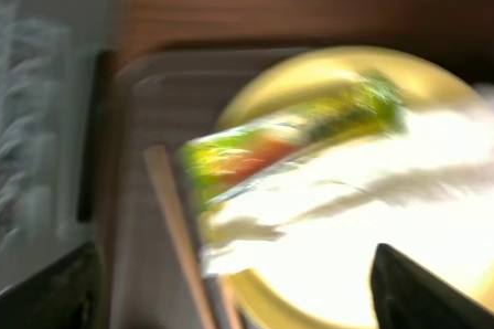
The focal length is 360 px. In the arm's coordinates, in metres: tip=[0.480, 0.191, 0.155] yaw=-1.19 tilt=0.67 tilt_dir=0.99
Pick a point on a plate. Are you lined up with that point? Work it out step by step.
Plate: at (303, 295)
Where the gripper would land if it went straight down: (329, 219)
Gap right in the image ≈ -0.018 m
Gap up in the image ≈ -0.051 m
Image right, in the arm's axes = (cos(yaw), sin(yaw)) = (cos(-1.19), sin(-1.19)) = (0.372, -0.928)
Image up, in the arm's axes = (-sin(yaw), cos(yaw)) = (0.928, 0.372)
Move = gap right × image right + gap up × image up = -0.018 × (0.372, -0.928) + (-0.051) × (0.928, 0.372) = (-0.054, -0.002) m
Target = tip + move = (0.480, 0.191) + (-0.054, -0.002) = (0.426, 0.189) m
Length of the move = √((-0.054)² + (-0.002)²) = 0.054 m
Lined up (within 0.02 m)? 0.054 ≥ 0.02, so no
